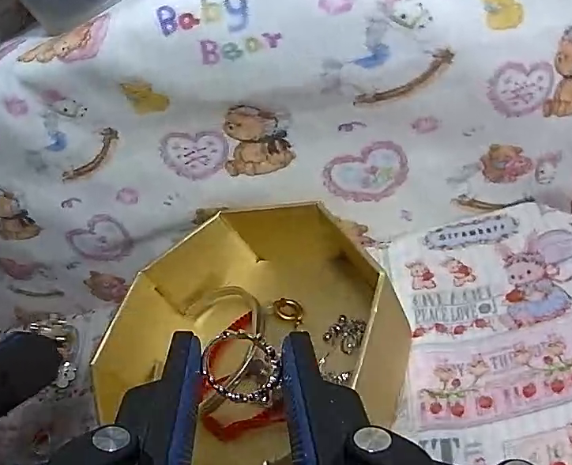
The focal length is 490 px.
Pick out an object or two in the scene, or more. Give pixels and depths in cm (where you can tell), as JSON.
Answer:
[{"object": "gold octagonal box", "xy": [163, 297], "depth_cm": 23.1}, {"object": "beaded silver ring", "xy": [242, 378]}]

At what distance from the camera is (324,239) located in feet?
0.703

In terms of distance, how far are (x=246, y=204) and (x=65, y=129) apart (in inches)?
3.38

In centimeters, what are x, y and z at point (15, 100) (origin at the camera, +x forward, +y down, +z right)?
(17.2, -5.4, -11.0)

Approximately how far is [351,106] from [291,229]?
0.214ft

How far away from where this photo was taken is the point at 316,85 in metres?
0.166

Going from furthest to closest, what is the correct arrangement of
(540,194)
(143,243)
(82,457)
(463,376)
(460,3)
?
(143,243), (540,194), (463,376), (460,3), (82,457)

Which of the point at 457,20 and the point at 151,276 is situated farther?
the point at 151,276

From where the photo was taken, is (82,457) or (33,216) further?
(33,216)

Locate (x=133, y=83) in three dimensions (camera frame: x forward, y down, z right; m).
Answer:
(0.165, -0.055, -0.055)

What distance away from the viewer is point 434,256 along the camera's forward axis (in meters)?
0.210

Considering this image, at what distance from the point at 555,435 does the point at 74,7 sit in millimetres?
238

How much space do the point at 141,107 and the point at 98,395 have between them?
0.386ft

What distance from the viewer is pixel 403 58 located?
0.506 feet

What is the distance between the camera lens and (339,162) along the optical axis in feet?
0.658

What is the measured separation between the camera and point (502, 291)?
0.614ft

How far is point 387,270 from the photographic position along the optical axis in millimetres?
214

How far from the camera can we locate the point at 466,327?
0.599 feet
